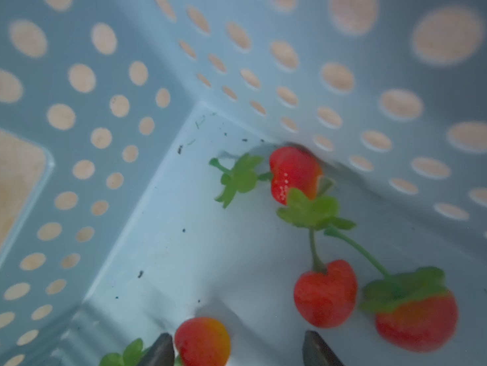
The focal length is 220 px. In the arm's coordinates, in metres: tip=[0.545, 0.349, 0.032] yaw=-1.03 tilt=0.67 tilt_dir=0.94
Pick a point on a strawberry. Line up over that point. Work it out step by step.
Strawberry: pixel (202, 339)
Spot straight below the gripper: (246, 325)
Offset right in the picture ≈ -0.017 m
Offset up in the picture ≈ -0.004 m
Picture right, in the arm's axes = (cos(yaw), sin(yaw)) = (cos(-1.03), sin(-1.03)) = (0.515, -0.857)
Picture up, in the arm's axes = (-sin(yaw), cos(yaw)) = (0.857, 0.515)
Move = offset right × picture right + offset up × picture up = -0.017 × (0.515, -0.857) + (-0.004) × (0.857, 0.515) = (-0.012, 0.013) m
New position = tip + move = (0.545, 0.349) + (-0.012, 0.013) = (0.533, 0.362) m
Distance to move = √((-0.012)² + 0.013²) = 0.018 m
Lined up already (within 0.02 m)? 0.018 < 0.02, so yes
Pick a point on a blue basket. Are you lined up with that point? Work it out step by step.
Blue basket: pixel (416, 91)
Spot straight below the gripper: (246, 325)
Offset right in the picture ≈ 0.051 m
Offset up in the picture ≈ 0.065 m
Picture right, in the arm's axes = (cos(yaw), sin(yaw)) = (cos(-1.03), sin(-1.03)) = (0.515, -0.857)
Picture up, in the arm's axes = (-sin(yaw), cos(yaw)) = (0.857, 0.515)
Move = offset right × picture right + offset up × picture up = 0.051 × (0.515, -0.857) + 0.065 × (0.857, 0.515) = (0.082, -0.010) m
New position = tip + move = (0.545, 0.349) + (0.082, -0.010) = (0.627, 0.339) m
Distance to move = √(0.082² + (-0.010)²) = 0.083 m
Lined up (within 0.02 m)? 0.083 ≥ 0.02, so no
